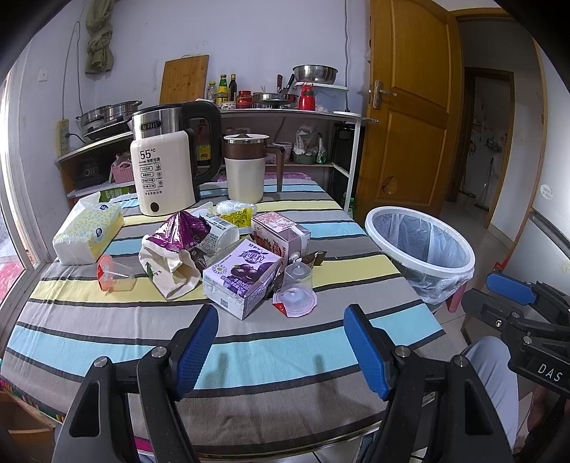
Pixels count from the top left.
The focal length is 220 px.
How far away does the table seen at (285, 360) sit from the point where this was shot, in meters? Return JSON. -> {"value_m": 0.171}
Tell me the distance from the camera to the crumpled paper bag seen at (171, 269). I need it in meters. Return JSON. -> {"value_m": 0.217}
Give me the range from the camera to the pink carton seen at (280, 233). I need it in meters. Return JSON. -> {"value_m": 0.246}
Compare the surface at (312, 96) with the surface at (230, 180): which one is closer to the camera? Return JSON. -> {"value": "surface at (230, 180)"}
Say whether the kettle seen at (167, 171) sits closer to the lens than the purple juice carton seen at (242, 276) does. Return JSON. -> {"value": false}
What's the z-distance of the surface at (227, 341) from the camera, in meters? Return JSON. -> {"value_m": 0.183}
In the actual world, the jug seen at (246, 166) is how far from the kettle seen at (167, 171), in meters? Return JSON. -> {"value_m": 0.152}
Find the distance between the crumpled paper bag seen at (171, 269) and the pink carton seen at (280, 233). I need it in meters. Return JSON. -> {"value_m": 0.128}
